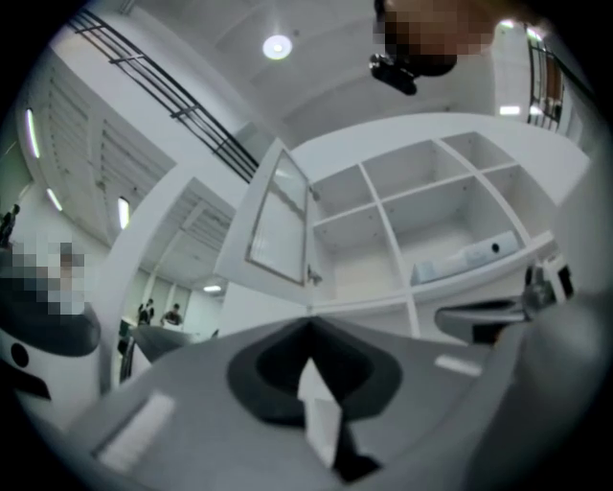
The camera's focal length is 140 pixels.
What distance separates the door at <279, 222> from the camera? Roughly 16.0 in
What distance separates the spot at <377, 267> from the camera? Roughly 23.5 in
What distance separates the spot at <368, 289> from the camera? Roughly 22.6 in
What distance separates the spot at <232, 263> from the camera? Roughly 9.8 in
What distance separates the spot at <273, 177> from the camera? Roughly 17.6 in
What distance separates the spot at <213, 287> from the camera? Roughly 185.6 in
